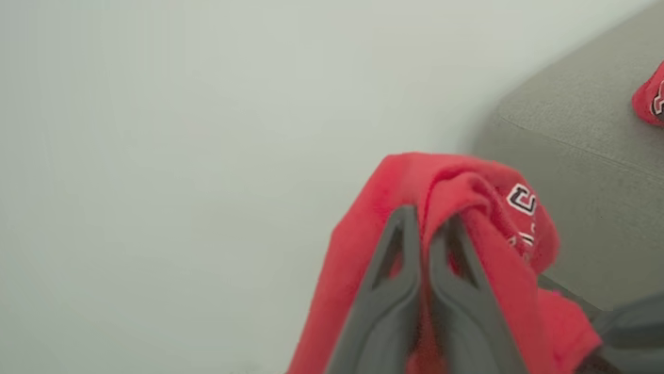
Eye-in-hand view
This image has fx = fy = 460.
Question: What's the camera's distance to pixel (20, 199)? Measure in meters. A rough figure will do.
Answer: 0.46 m.

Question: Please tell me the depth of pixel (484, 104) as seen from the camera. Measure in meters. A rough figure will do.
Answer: 0.69 m.

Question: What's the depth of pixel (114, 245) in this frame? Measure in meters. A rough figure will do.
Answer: 0.52 m.

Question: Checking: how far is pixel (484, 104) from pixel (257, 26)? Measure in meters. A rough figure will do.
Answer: 0.38 m.

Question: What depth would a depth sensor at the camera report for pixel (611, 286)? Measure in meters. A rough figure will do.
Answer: 0.52 m.

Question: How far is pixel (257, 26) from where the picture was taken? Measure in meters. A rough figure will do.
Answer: 0.49 m.

